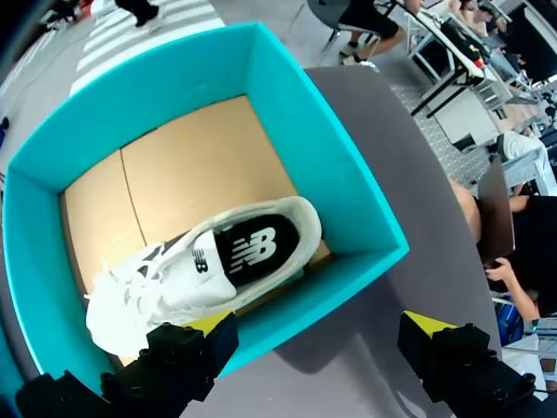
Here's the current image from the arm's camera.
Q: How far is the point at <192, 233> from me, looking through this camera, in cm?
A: 16.8 centimeters.
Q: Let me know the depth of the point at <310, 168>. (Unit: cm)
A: 24.2 centimeters.
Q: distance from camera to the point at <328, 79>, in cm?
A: 38.4 centimeters.
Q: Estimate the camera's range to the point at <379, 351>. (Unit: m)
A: 0.260 meters.
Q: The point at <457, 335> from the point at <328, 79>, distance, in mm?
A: 448 millimeters.
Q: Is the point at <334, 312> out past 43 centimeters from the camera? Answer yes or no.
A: No.
